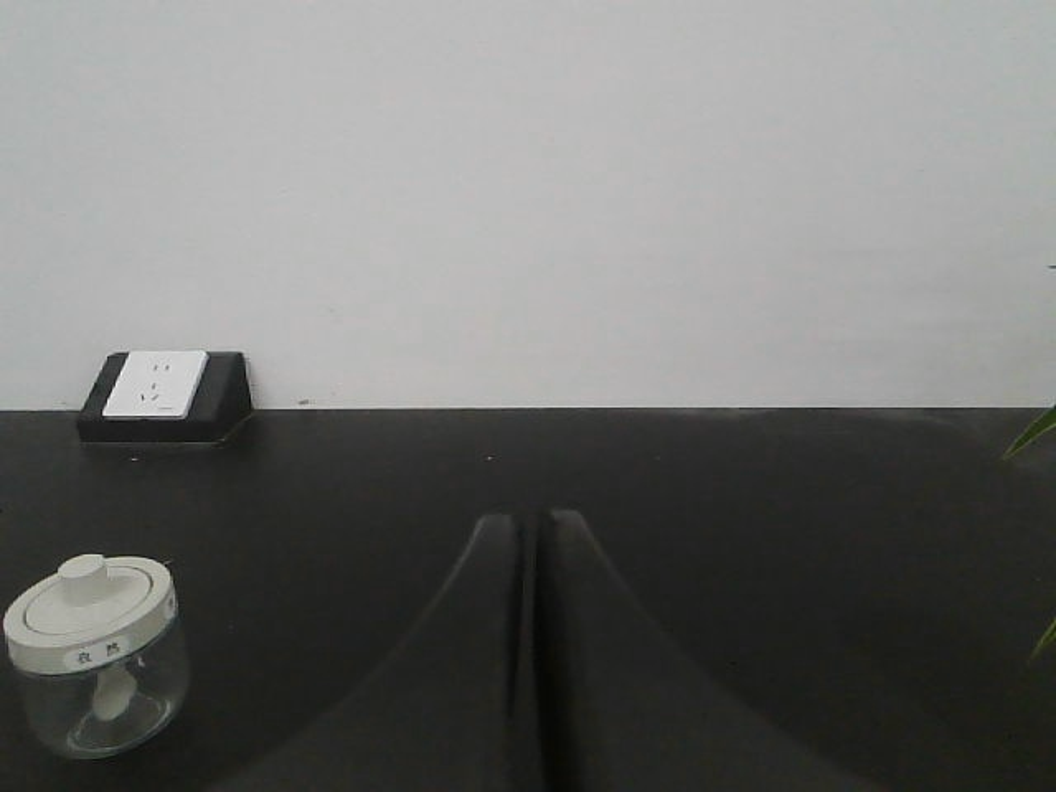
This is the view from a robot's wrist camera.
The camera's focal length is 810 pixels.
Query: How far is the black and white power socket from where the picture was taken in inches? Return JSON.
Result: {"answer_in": 33}
